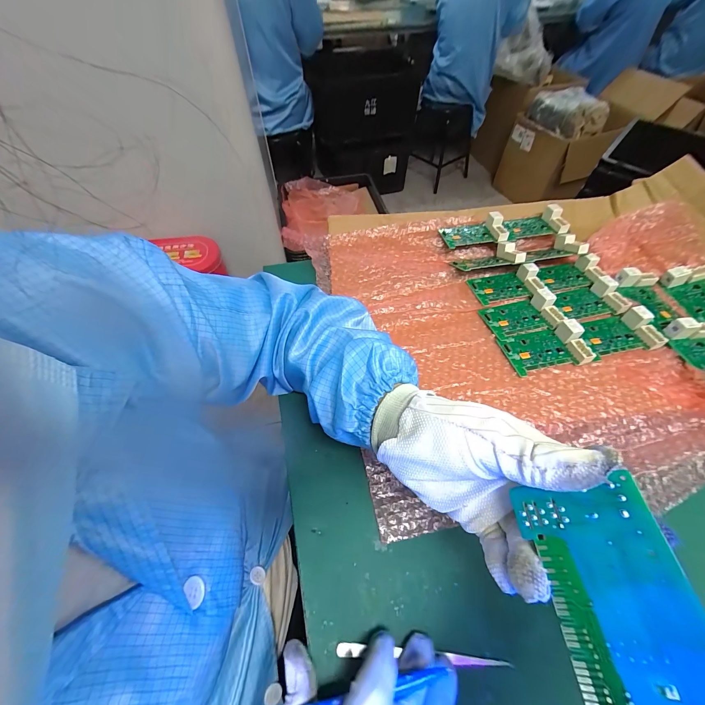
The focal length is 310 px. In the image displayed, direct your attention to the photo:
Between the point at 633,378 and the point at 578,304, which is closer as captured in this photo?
the point at 633,378

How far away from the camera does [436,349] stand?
1.276ft

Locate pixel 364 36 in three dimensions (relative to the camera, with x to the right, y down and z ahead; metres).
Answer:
(0.079, -2.073, 2.000)

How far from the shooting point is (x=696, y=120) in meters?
1.626

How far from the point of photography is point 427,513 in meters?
0.299

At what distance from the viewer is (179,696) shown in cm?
19.4

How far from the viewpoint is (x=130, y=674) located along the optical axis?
0.181 meters

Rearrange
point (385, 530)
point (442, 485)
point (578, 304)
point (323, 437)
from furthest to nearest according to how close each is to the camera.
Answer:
point (578, 304) > point (323, 437) > point (385, 530) > point (442, 485)

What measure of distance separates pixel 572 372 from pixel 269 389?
36.6 cm

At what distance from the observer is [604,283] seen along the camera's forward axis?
0.434 metres

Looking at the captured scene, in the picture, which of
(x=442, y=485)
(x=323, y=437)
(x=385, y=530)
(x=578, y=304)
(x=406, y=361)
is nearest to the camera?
(x=442, y=485)

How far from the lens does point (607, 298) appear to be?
42.6cm

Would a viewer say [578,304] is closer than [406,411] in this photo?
No

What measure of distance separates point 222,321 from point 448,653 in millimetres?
331

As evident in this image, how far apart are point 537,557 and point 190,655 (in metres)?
0.235

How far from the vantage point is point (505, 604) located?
0.263 m

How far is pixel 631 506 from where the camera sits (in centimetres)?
14.7

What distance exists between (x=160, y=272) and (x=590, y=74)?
2813 mm

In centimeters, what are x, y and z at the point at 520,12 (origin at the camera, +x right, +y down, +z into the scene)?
(81.8, -165.5, 148.3)

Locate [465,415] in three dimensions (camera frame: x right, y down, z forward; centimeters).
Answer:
(7.2, 4.0, 19.5)

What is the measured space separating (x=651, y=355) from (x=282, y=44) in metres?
1.975

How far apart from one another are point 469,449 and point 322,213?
1.525 meters
